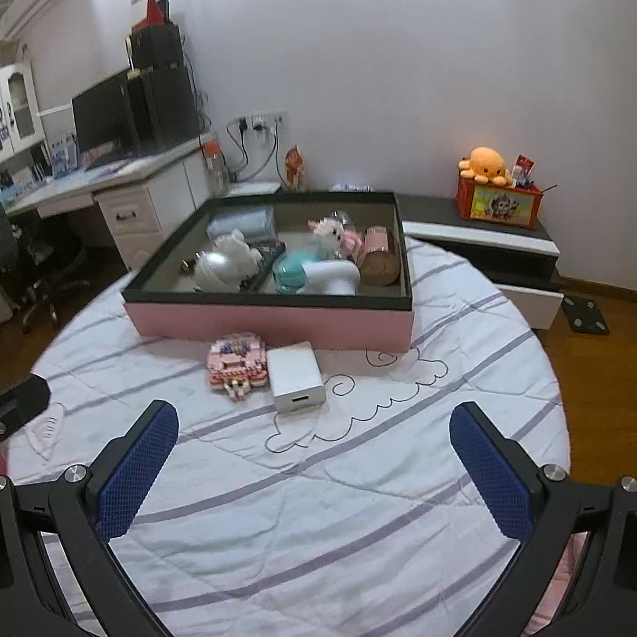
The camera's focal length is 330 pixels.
Moving the center of a region of interest from the orange plush over to the white charger block at (x=294, y=380), is the horizontal move to the left or right? -> Left
In a horizontally mirrored copy of this shot, the orange plush sits on which side of the pink brick-built toy, left or right? -> Left
Rebuilding this photo as paper cutout layers, should the orange plush be placed behind the pink brick-built toy? -> Yes
If you cropped rows off the bottom of the photo one at a time, which of the orange plush or the pink brick-built toy would disappear first? -> The pink brick-built toy
